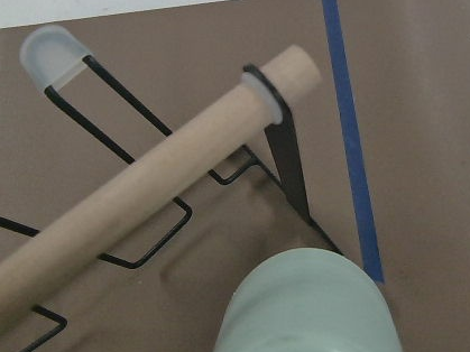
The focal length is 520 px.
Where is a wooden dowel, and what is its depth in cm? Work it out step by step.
Location: (112, 205)
Edge pixels: (71, 209), (104, 252)
Apparent size = sqrt((104 - 71)**2 + (252 - 209)**2) = 54 px
Physical size ~ 1.3 cm
Distance from the camera = focal length * physical size / apparent size = 520 * 1.3 / 54 = 12.5 cm
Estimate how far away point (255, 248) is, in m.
0.300
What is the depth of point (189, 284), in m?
0.296
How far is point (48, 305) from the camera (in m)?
0.297
